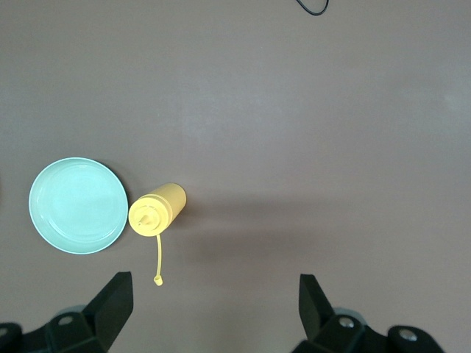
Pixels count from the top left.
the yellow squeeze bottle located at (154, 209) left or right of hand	Left.
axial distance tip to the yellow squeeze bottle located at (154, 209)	0.26 m.
